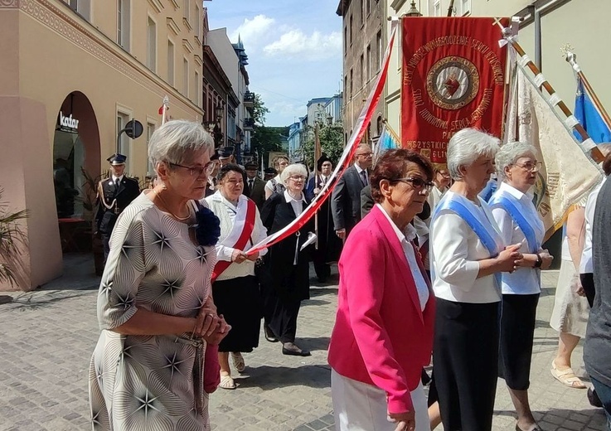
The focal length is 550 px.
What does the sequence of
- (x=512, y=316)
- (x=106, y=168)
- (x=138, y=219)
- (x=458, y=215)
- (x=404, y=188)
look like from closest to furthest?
(x=138, y=219) → (x=404, y=188) → (x=458, y=215) → (x=512, y=316) → (x=106, y=168)

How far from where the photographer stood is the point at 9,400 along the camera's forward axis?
4391 mm

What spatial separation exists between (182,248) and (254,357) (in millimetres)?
3590

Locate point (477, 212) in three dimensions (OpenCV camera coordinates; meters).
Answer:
(0.95, -0.02, 3.01)

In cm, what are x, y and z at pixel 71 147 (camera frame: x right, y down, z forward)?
(-555, -161, 1301)

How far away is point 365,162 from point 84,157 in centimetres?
777

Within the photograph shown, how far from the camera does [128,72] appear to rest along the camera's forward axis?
48.2 feet

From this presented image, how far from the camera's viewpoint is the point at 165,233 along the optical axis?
6.95 feet

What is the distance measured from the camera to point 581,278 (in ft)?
13.2

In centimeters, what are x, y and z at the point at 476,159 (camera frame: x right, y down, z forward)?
(94, -31, 303)

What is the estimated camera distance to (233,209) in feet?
15.8

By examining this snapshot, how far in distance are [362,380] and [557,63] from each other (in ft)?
28.6

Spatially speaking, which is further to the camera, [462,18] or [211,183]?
[211,183]

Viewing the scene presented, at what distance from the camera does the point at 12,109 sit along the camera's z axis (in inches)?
330

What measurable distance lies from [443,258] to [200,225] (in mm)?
1358

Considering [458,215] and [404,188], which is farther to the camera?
[458,215]

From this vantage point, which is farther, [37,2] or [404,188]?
[37,2]

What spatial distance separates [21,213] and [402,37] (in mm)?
6109

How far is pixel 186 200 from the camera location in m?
2.26

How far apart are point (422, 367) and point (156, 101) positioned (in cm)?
1705

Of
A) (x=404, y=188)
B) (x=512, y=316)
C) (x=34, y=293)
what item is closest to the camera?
(x=404, y=188)

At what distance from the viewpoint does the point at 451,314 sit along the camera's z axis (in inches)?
119

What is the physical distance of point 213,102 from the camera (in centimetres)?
3647
